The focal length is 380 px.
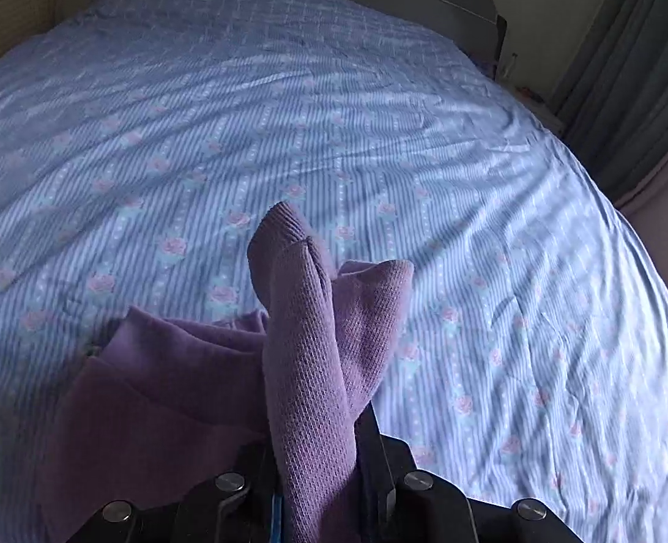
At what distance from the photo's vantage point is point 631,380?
1.239 ft

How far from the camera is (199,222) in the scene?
1.063 feet

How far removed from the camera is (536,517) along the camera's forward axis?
0.057 metres

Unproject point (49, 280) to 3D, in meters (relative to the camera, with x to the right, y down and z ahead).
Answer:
(-0.229, 0.002, 0.240)

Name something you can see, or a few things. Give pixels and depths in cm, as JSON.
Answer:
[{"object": "purple knit garment", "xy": [315, 376], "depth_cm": 9.1}]

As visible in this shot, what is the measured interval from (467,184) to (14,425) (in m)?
0.594

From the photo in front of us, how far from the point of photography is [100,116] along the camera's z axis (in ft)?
1.325

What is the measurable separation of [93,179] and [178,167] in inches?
3.72

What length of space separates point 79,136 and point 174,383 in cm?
35.9

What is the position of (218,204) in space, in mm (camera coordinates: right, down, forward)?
(-109, -65, 344)

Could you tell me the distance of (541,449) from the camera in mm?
284

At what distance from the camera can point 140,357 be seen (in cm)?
21.7

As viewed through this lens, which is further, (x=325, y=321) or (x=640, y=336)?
(x=640, y=336)

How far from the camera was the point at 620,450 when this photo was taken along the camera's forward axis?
0.305 metres

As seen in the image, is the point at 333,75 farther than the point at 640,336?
Yes

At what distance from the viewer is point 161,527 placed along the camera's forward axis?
0.058 metres

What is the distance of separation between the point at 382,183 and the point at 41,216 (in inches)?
14.74

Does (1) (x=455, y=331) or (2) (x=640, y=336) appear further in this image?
(2) (x=640, y=336)
